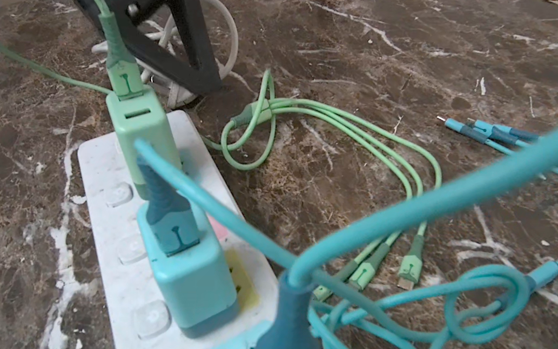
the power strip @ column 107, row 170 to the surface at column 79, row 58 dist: 226 millimetres
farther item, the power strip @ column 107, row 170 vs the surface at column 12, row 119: the surface at column 12, row 119
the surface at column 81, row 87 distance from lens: 358 millimetres
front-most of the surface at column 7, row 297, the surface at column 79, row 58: the surface at column 7, row 297
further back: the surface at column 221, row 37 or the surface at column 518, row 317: the surface at column 221, row 37
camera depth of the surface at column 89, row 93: 351 millimetres
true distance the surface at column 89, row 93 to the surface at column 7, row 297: 199 millimetres
